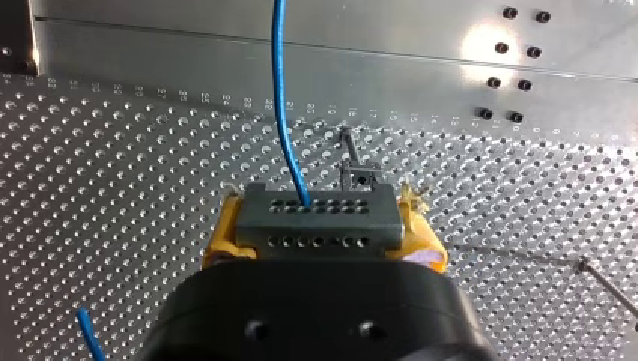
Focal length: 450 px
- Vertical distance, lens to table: 16.7in.
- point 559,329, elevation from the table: 0.0in.
